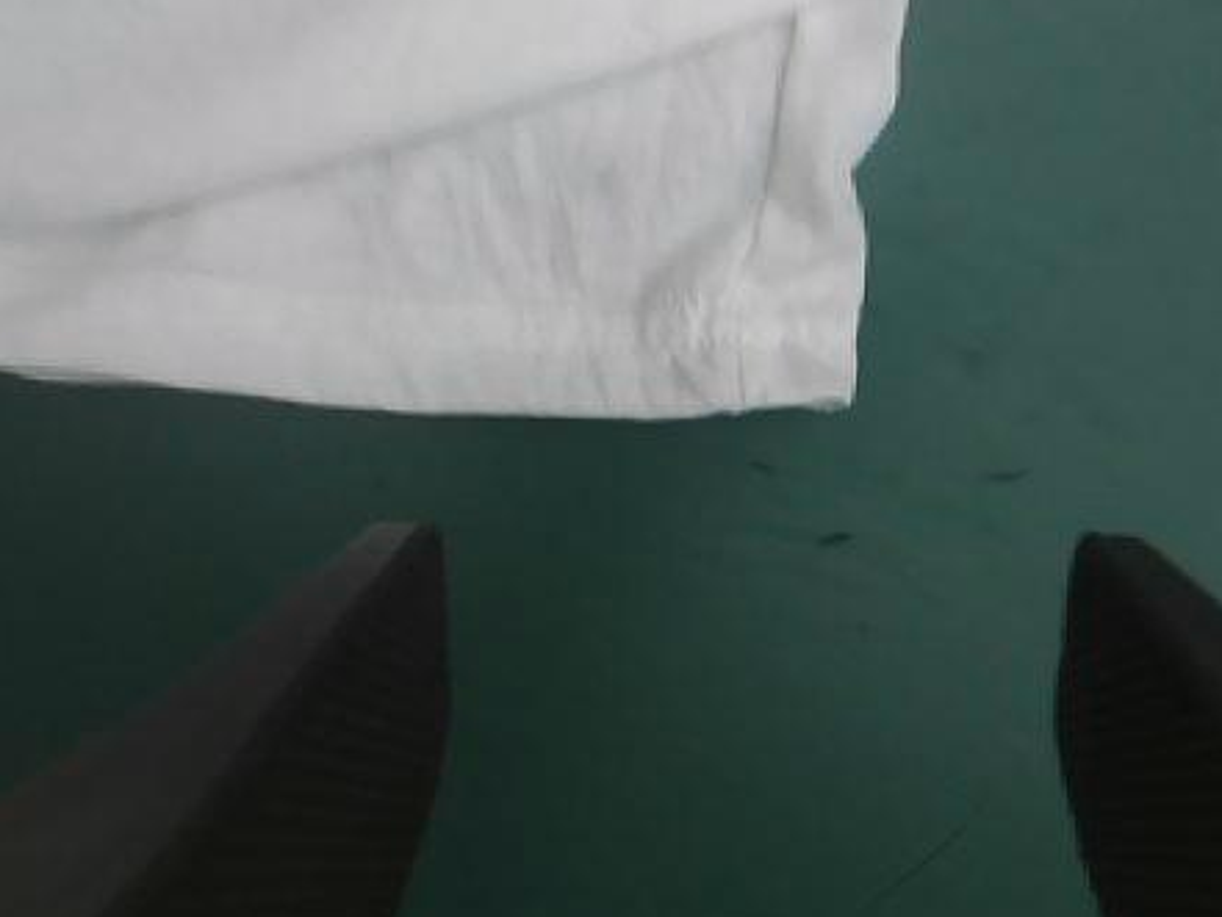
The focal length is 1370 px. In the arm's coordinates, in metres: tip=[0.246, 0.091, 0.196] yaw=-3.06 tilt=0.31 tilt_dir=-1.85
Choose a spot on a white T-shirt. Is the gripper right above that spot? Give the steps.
White T-shirt: pixel (403, 40)
Spot straight below the gripper: (677, 410)
Offset right in the image: about -0.046 m
Offset up in the image: about 0.061 m
Image right, in the arm's axes = (cos(yaw), sin(yaw)) = (cos(-3.06), sin(-3.06)) = (-0.997, -0.082)
Image up, in the arm's axes = (-sin(yaw), cos(yaw)) = (0.082, -0.997)
Move = offset right * image right + offset up * image up = -0.046 * (-0.997, -0.082) + 0.061 * (0.082, -0.997) = (0.051, -0.057) m
Target = tip + move = (0.246, 0.091) + (0.051, -0.057) = (0.297, 0.034) m
Distance to move = sqrt(0.051^2 + (-0.057)^2) = 0.076 m
Lined up (within 0.02 m)? 0.076 >= 0.02, so no
